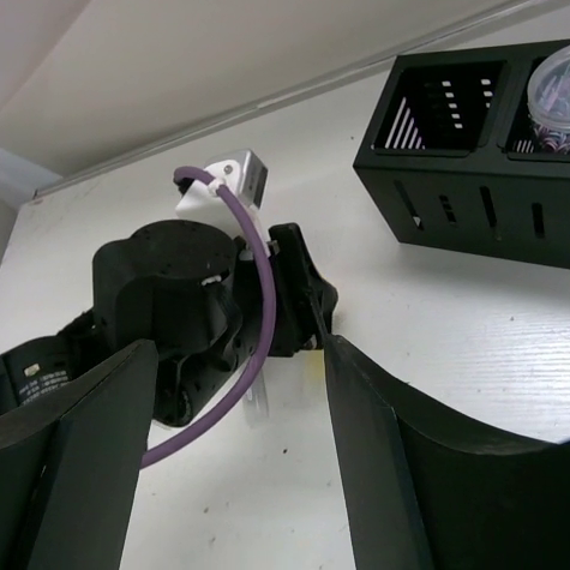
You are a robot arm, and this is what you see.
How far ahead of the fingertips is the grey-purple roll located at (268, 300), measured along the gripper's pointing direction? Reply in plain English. The grey-purple roll located at (268, 300) lies ahead of the gripper tips, along the gripper axis, by 10.3 centimeters.
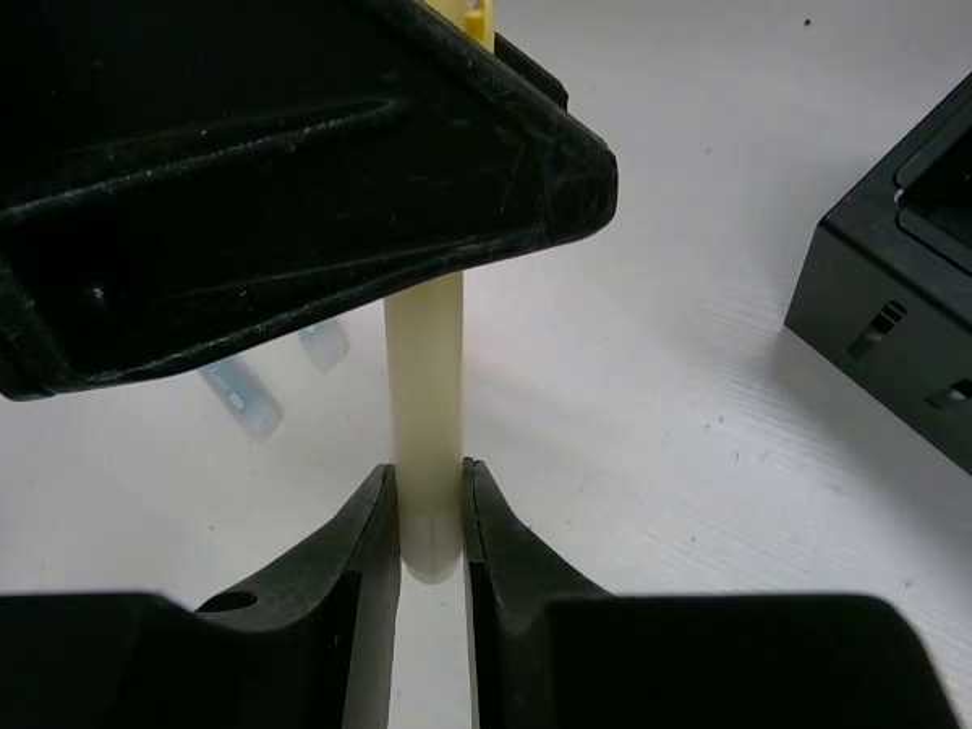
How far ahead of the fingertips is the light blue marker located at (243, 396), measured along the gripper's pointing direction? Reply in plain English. The light blue marker located at (243, 396) lies ahead of the gripper tips, along the gripper axis, by 18.6 centimeters.
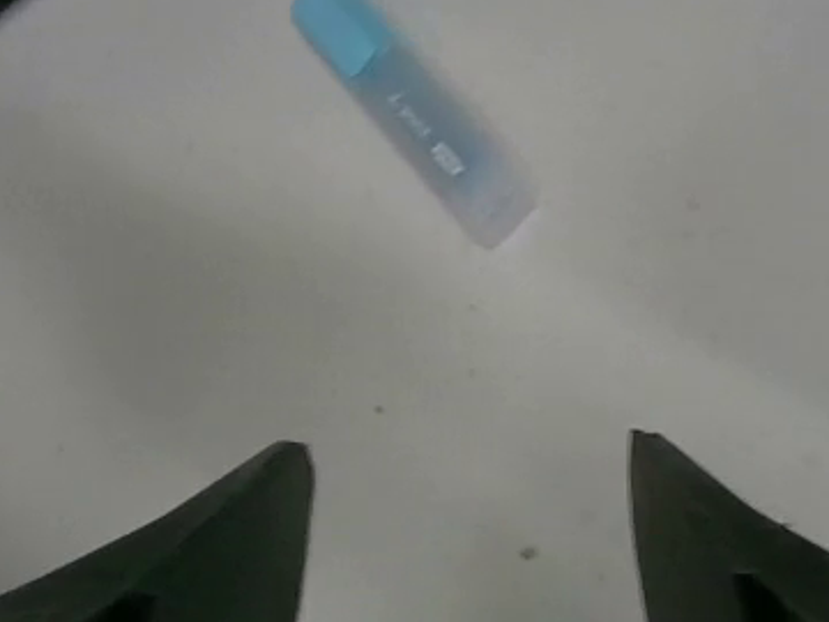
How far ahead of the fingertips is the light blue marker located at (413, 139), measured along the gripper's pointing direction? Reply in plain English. The light blue marker located at (413, 139) lies ahead of the gripper tips, along the gripper axis, by 17.3 centimeters.
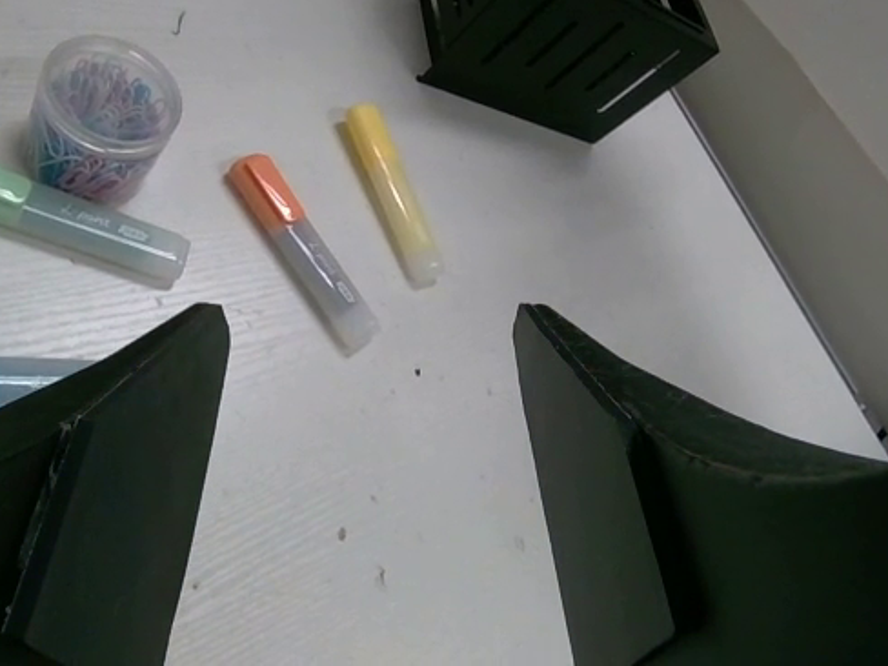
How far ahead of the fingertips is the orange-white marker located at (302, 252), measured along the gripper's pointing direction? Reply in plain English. The orange-white marker located at (302, 252) lies ahead of the gripper tips, along the gripper axis, by 15.2 centimeters.
